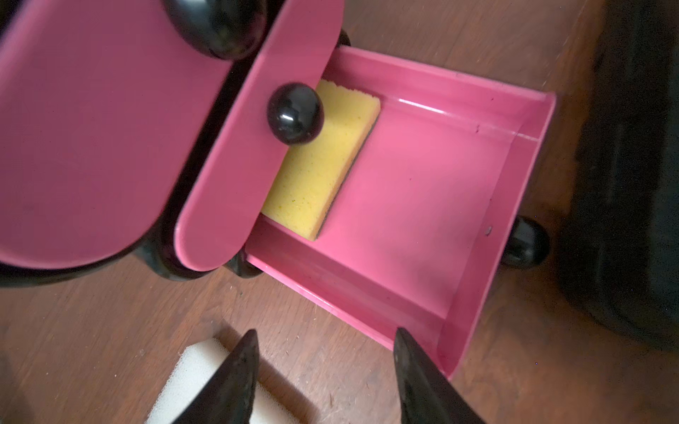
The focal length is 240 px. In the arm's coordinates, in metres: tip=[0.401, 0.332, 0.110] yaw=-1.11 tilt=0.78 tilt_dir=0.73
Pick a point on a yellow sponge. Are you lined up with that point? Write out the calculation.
Yellow sponge: pixel (323, 162)
Going straight down, the gripper lands at: (351, 322)
Offset right in the image ≈ -0.021 m
Offset up in the image ≈ 0.104 m
Image right, in the arm's axes = (cos(yaw), sin(yaw)) = (cos(-1.11), sin(-1.11)) = (0.445, -0.896)
Image up, in the arm's axes = (-sin(yaw), cos(yaw)) = (0.896, 0.445)
Move = offset right × image right + offset up × image up = -0.021 × (0.445, -0.896) + 0.104 × (0.896, 0.445) = (0.084, 0.065) m
New position = tip + move = (0.401, 0.332) + (0.084, 0.065) = (0.485, 0.397) m
Distance to move = √(0.084² + 0.065²) = 0.106 m
Lined up (within 0.02 m)? 0.106 ≥ 0.02, so no
